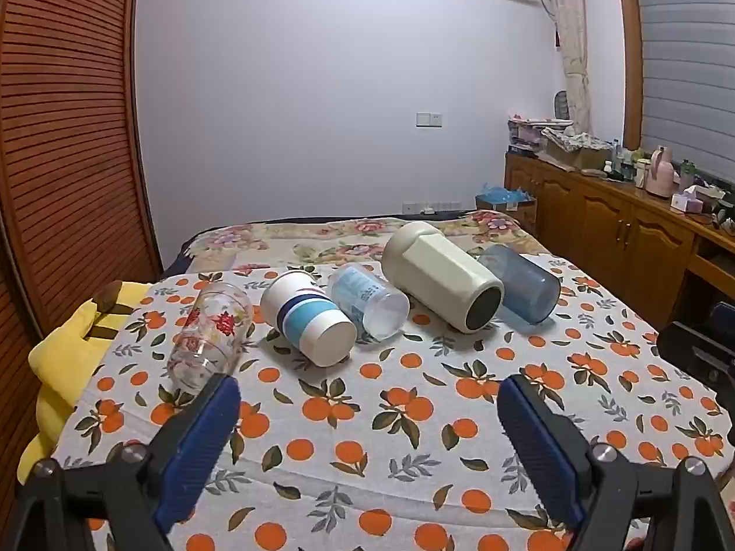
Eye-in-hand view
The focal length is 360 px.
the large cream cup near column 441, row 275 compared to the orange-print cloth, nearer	the orange-print cloth
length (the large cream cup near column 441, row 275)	15 cm
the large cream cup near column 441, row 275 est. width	8 cm
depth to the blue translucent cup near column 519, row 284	39 cm
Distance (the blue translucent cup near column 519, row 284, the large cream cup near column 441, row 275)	10 cm
